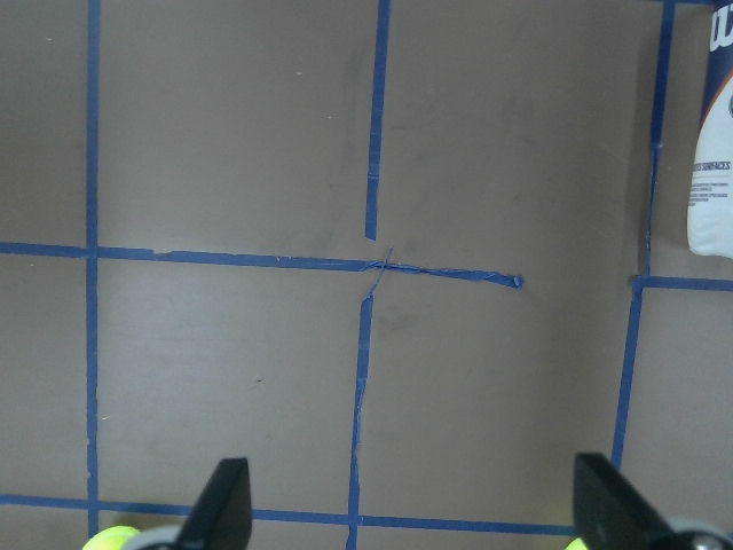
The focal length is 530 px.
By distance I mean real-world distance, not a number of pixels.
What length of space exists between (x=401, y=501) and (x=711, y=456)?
290 mm

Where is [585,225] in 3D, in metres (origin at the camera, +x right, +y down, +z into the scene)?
(0.190, -0.045, 0.463)

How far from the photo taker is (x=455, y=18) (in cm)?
44.1

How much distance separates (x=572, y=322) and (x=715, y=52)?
0.242 metres

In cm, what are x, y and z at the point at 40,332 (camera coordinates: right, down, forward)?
(-29.6, 5.1, 47.9)

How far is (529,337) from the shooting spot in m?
0.476

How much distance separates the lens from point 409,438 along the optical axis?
0.489 meters

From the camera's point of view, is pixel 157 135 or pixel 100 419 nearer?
pixel 157 135

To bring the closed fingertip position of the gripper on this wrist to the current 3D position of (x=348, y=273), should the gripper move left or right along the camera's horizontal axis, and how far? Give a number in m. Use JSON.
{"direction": "left", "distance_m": 0.029}

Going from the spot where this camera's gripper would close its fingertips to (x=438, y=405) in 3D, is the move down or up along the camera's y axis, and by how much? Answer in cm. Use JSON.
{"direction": "down", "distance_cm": 5.9}

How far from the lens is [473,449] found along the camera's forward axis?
19.30 inches

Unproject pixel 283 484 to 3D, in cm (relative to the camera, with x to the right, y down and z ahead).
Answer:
(-7.9, 19.4, 49.7)

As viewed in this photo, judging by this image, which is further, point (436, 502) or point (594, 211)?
point (436, 502)

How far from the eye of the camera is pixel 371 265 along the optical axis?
468mm

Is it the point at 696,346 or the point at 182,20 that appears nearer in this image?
the point at 182,20

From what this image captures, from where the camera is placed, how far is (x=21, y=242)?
46.8cm

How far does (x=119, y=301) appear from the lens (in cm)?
47.4

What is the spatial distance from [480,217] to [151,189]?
0.286 m

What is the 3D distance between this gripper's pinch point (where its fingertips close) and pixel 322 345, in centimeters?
32.2

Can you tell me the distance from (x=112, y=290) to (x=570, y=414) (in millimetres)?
428

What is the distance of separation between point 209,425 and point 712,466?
468mm

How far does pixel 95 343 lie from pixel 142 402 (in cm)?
6.8

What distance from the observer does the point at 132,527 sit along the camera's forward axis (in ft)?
1.579

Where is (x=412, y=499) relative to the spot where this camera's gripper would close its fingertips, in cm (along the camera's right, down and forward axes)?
(3.0, 15.0, 33.7)

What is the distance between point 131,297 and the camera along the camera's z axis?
1.554 feet
